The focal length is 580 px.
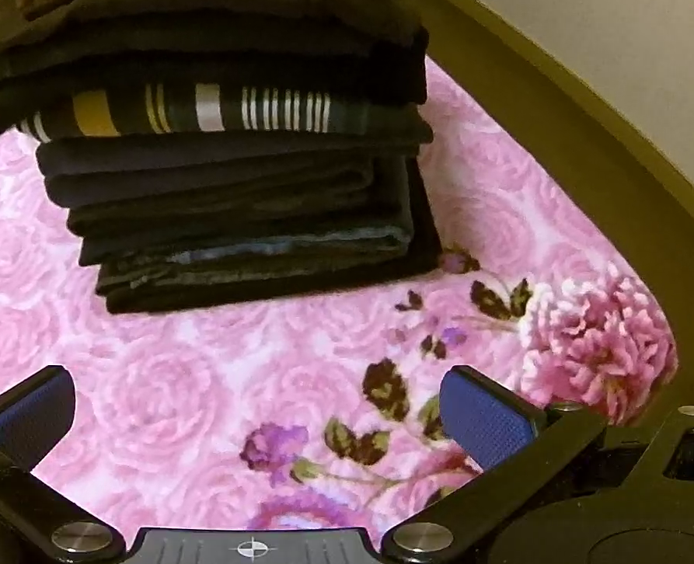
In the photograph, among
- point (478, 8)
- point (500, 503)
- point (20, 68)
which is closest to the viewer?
point (500, 503)

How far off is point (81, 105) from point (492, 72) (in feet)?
4.74

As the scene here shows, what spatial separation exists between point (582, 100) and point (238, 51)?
1336 mm

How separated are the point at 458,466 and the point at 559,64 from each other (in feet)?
4.29

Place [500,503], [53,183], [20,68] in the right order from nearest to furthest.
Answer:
[500,503] < [20,68] < [53,183]

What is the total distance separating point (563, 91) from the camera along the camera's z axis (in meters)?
1.52

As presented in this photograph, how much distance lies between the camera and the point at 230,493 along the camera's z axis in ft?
1.67

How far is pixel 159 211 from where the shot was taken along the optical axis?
517 millimetres

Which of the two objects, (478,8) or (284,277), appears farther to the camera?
(478,8)

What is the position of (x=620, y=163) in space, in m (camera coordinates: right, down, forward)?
(0.748, -0.297, 1.416)

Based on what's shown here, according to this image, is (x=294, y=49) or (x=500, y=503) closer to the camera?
(x=500, y=503)

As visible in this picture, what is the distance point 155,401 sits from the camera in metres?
0.55

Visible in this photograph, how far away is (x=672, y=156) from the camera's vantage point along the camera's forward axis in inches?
49.59

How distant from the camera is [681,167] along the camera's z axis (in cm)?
125.0

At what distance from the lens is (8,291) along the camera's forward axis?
25.32 inches

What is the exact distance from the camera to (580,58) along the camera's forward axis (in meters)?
1.38

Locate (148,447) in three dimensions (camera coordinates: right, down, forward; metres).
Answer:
(-0.188, 0.165, 0.525)

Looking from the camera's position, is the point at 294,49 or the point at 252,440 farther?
the point at 252,440

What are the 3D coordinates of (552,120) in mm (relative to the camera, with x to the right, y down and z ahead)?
(580, -428, 1490)

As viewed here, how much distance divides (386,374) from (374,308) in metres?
0.07

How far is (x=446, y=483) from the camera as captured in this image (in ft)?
1.69

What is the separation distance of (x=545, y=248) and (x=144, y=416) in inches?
18.01

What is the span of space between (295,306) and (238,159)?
0.574 ft
